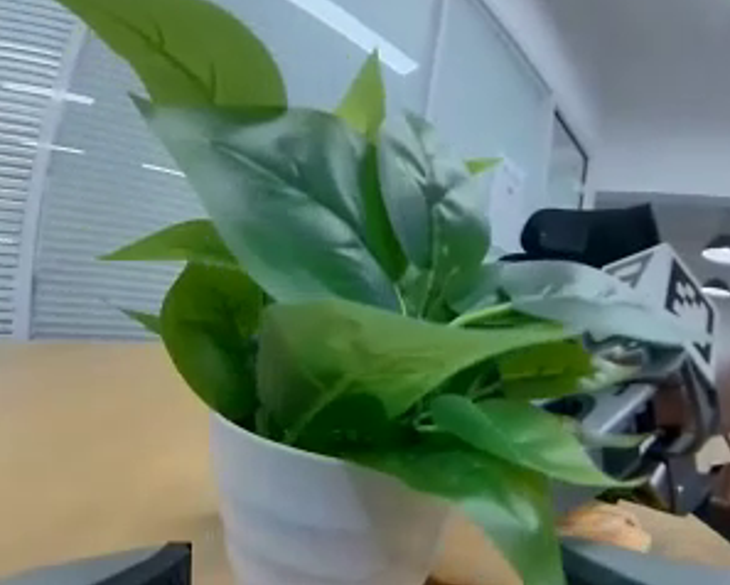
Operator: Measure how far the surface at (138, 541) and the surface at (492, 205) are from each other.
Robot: Straight line: 187.0 cm.
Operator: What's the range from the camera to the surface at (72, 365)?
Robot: Around 43.8 cm.
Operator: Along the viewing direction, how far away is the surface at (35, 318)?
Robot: Maybe 63.5 cm.
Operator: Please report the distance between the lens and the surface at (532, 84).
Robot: The surface at (532, 84) sits about 203.1 cm away.
